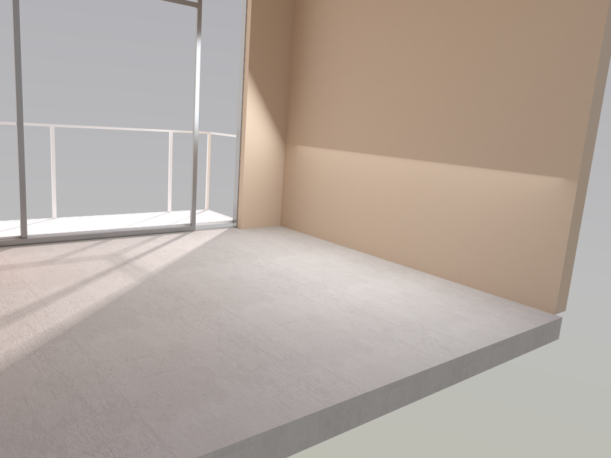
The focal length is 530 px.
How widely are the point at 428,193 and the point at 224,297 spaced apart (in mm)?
2138

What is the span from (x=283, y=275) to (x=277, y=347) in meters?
1.47

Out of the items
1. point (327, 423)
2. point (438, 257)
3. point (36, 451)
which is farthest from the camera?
point (438, 257)

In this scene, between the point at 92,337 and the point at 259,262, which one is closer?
the point at 92,337

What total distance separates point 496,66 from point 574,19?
25.2 inches

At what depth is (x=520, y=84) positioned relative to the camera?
4.08m

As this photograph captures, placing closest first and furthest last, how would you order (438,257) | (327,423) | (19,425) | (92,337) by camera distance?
(19,425)
(327,423)
(92,337)
(438,257)

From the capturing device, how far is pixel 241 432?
2.23m

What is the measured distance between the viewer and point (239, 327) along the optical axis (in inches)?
131

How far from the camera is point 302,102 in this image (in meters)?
6.12

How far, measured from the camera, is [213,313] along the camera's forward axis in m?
3.54

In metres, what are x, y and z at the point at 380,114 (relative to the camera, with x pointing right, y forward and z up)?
(0.74, 5.20, 1.13)

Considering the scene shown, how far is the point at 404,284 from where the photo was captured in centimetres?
450

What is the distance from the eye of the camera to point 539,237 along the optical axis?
4.06m

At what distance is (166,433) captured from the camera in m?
2.19

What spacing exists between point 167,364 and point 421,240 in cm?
287

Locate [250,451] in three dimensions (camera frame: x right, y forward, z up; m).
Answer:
(-0.23, 2.22, -0.93)

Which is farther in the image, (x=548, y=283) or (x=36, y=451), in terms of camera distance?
(x=548, y=283)

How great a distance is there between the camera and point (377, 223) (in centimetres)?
535

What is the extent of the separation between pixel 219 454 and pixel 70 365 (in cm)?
106

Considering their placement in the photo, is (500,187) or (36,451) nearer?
(36,451)

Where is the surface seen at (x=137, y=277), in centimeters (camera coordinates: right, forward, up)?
(-133, 418, -38)

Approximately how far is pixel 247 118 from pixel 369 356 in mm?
3724
